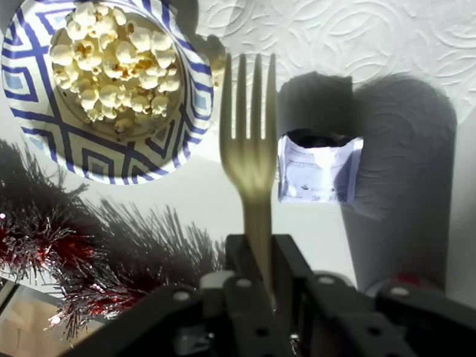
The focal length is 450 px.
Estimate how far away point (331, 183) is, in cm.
35.0
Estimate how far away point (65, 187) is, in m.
0.419
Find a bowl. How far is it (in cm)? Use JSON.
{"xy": [93, 163], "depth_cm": 35.8}
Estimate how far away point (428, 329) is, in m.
0.111
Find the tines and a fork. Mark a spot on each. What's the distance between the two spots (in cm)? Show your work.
Tines: pixel (257, 99), depth ~ 19.9 cm
Fork: pixel (249, 166), depth ~ 19.3 cm
Gap in the image plane ~ 3.1 cm
Depth gap = 19.9 - 19.3 = 0.6 cm
Distance = sqrt(gap in the image plane**2 + depth gap**2) = sqrt(3.1**2 + 0.6**2) = 3.2 cm
